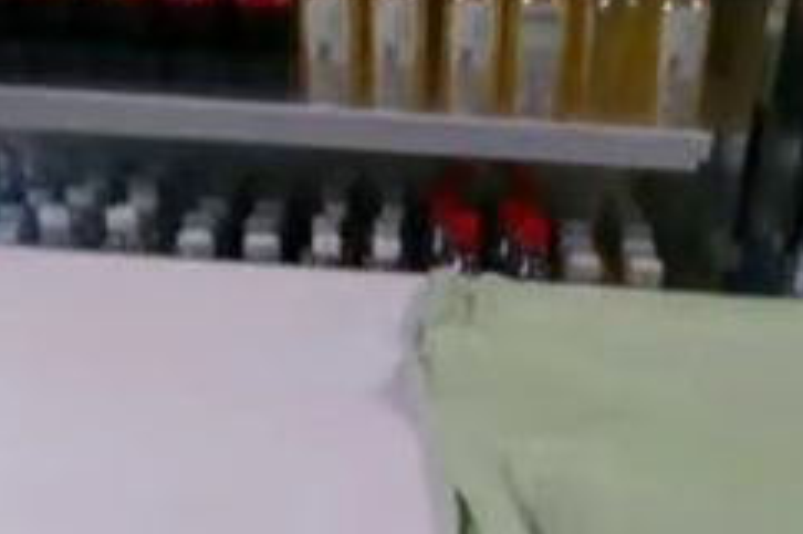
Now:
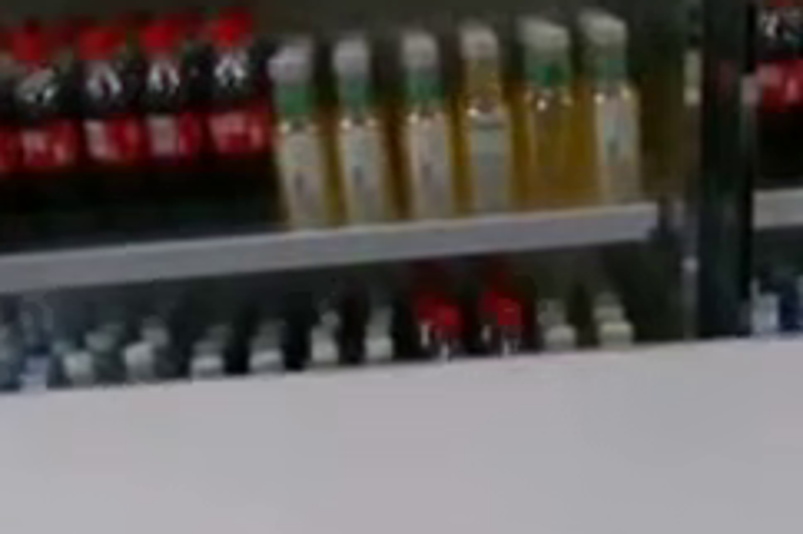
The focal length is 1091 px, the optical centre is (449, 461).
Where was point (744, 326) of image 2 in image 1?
[784, 283]
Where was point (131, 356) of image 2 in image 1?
[113, 219]
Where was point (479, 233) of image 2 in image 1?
[514, 138]
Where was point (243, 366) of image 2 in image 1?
[236, 249]
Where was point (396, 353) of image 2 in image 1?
[405, 257]
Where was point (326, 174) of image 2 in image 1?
[355, 44]
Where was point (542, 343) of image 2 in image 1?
[564, 269]
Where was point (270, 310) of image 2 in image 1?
[270, 189]
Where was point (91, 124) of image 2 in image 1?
out of view
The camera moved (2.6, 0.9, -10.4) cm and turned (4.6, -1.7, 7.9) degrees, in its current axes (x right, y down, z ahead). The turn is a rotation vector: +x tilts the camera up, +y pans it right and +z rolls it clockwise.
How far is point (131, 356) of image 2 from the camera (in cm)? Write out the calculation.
Same point in image 1: (113, 219)
Lens distortion: small
With the camera's turn undone = (113, 219) rotated by (-4.6, 1.7, -7.9) degrees = (129, 356)
Parallax in x = 129 - 131 = -2 px, too small to triangulate
Estimated depth ≈ 131.7 cm
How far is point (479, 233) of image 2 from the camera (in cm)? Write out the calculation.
Same point in image 1: (514, 138)
Lens distortion: small
With the camera's turn undone = (514, 138) rotated by (-4.6, 1.7, -7.9) degrees = (507, 223)
Parallax in x = 507 - 479 = 28 px
Pixels from centre = 507 - 449 = 58 px
Depth = (focal length · move right - pixels from centre · move ahead) / parallax = (1091 · 2.6 - 58 · (-10.4)) / 28 = (2836.6 - (-603.2)) / 28 = 3439.8 / 28 = 122.9 cm
